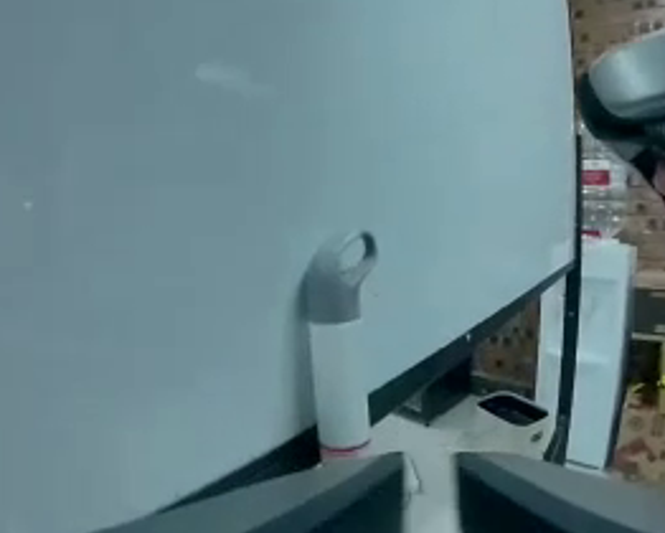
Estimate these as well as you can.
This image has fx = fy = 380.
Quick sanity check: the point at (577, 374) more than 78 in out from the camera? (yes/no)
no
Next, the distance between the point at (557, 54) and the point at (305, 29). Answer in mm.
approximately 662 mm
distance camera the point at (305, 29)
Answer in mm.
approximately 154 mm
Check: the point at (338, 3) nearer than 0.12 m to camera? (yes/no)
no
